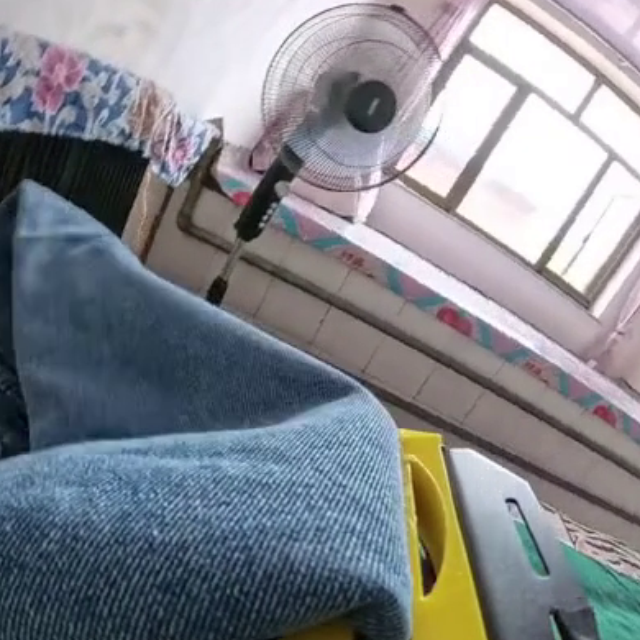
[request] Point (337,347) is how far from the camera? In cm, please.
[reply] Roughly 188.4 centimetres.
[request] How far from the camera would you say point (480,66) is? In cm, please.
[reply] Estimated at 381.9 centimetres.
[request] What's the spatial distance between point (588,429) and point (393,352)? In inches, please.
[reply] My estimate is 41.4 inches.
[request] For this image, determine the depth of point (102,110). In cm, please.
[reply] Roughly 88.7 centimetres.
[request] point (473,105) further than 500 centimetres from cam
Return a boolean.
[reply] False
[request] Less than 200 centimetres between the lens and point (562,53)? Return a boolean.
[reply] False
